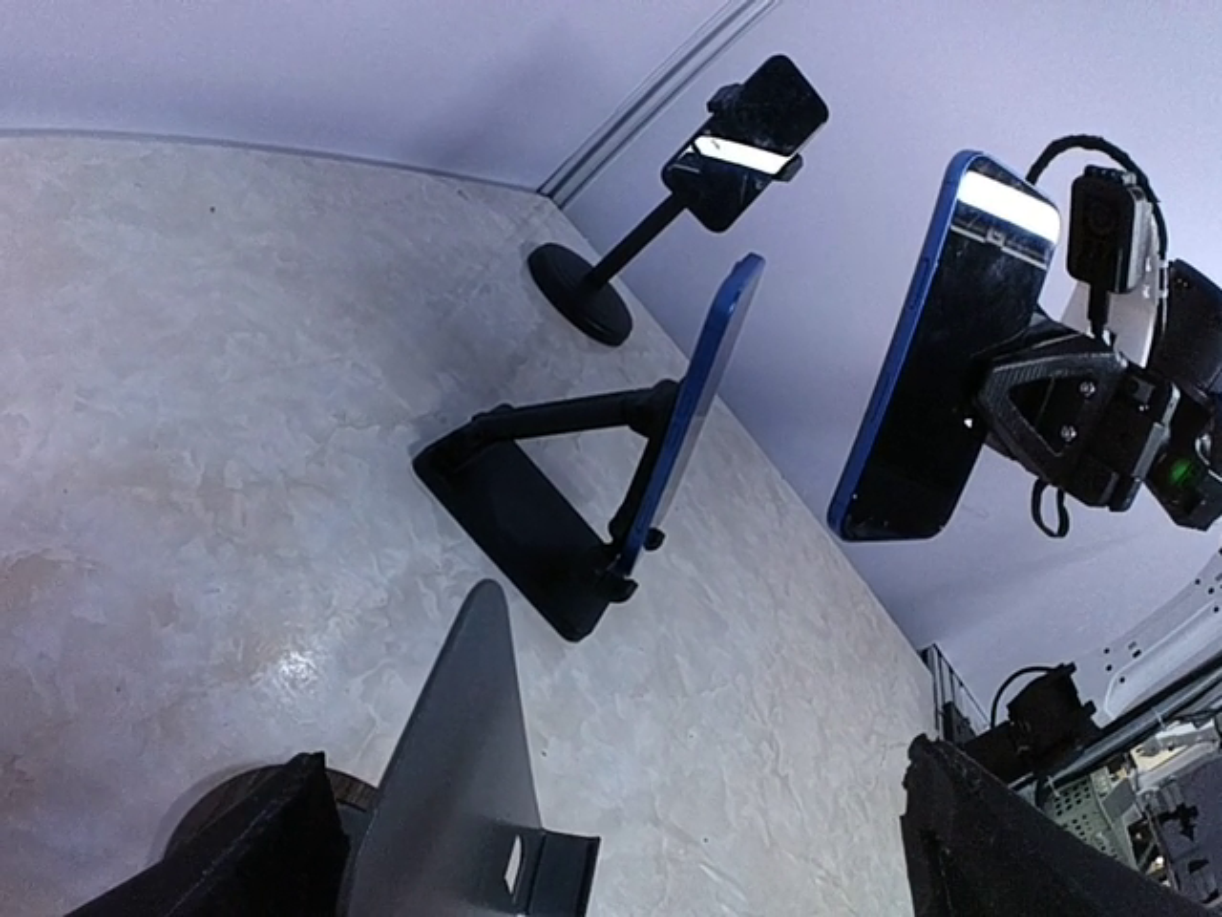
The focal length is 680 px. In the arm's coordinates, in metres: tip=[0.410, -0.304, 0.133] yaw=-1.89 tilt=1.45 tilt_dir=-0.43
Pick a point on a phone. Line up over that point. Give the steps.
Phone: at (995, 230)
Where the gripper would land: (321, 912)
Offset right in the picture ≈ 0.065 m
Offset up in the picture ≈ 0.156 m
Picture right, in the arm's axes = (cos(yaw), sin(yaw)) = (cos(-1.89), sin(-1.89)) = (-0.314, -0.949)
Picture up, in the arm's axes = (-sin(yaw), cos(yaw)) = (0.949, -0.314)
Move = offset right × picture right + offset up × picture up = 0.065 × (-0.314, -0.949) + 0.156 × (0.949, -0.314) = (0.128, -0.111) m
Goal = tip + move = (0.410, -0.304) + (0.128, -0.111) = (0.538, -0.415) m
Distance to move = √(0.128² + (-0.111)²) = 0.169 m
Lined up before moving (within 0.02 m)? 0.169 ≥ 0.02, so no
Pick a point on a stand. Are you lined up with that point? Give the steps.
Stand: at (478, 469)
Where the gripper would land: (321, 912)
Offset right in the picture ≈ 0.014 m
Offset up in the picture ≈ 0.213 m
Picture right, in the arm's axes = (cos(yaw), sin(yaw)) = (cos(-1.89), sin(-1.89)) = (-0.314, -0.949)
Picture up, in the arm's axes = (-sin(yaw), cos(yaw)) = (0.949, -0.314)
Move = offset right × picture right + offset up × picture up = 0.014 × (-0.314, -0.949) + 0.213 × (0.949, -0.314) = (0.198, -0.080) m
Goal = tip + move = (0.410, -0.304) + (0.198, -0.080) = (0.608, -0.384) m
Distance to move = √(0.198² + (-0.080)²) = 0.214 m
Lined up (within 0.02 m)? 0.214 ≥ 0.02, so no
